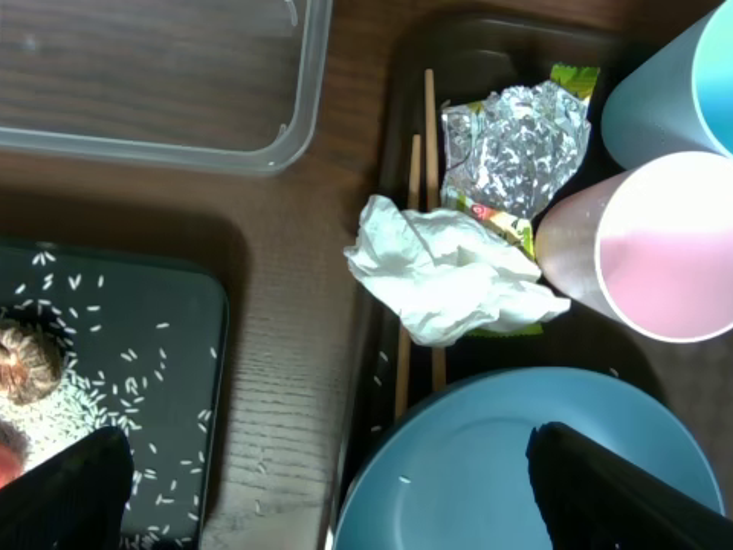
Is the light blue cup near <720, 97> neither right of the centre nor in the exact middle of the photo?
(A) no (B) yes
(A)
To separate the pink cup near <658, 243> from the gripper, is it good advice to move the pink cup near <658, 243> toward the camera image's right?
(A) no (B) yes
(B)
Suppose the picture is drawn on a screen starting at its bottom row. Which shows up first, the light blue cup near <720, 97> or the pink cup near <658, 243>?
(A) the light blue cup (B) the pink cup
(B)
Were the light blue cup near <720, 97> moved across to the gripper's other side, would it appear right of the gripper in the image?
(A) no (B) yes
(A)
